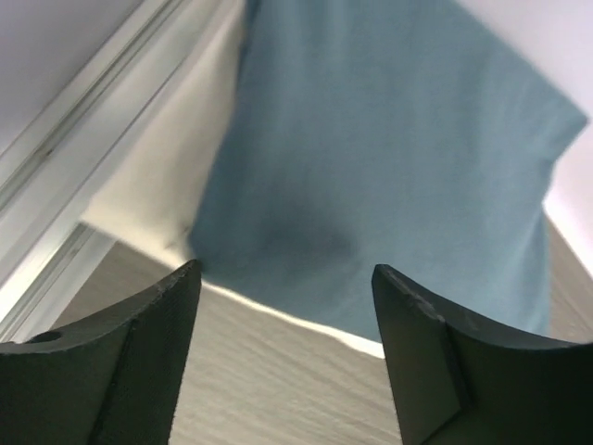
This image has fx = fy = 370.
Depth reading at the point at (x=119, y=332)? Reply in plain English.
The depth of the point at (x=119, y=332) is 8 centimeters.
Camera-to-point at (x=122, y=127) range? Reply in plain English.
The camera is separated from the point at (x=122, y=127) by 21 centimeters.
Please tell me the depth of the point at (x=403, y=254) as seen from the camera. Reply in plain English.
The depth of the point at (x=403, y=254) is 20 centimeters.
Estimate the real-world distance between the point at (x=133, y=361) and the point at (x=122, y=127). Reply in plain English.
The distance of the point at (x=133, y=361) from the point at (x=122, y=127) is about 17 centimeters.
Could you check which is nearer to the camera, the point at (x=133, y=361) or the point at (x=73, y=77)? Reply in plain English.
Checking the point at (x=133, y=361) against the point at (x=73, y=77), the one with less depth is the point at (x=133, y=361).
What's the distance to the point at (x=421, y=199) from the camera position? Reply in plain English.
As far as I can tell, the point at (x=421, y=199) is 20 centimeters from the camera.
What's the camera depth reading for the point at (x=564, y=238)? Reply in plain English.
The camera is separated from the point at (x=564, y=238) by 39 centimeters.
